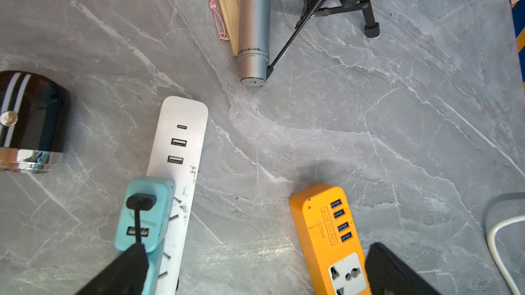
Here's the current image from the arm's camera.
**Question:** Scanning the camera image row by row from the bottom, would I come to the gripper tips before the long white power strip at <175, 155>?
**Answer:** Yes

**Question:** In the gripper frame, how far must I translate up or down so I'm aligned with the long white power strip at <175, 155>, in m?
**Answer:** Down: 0.021 m

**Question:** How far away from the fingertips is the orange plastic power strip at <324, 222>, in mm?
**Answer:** 142 mm

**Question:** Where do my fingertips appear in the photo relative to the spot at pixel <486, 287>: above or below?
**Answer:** Above

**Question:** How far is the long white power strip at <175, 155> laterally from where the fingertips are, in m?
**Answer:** Left: 0.070 m

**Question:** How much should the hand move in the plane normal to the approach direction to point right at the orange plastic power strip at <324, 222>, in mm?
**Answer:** Right: 62 mm and down: 87 mm

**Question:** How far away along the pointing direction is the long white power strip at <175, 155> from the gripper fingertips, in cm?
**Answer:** 10.1 cm

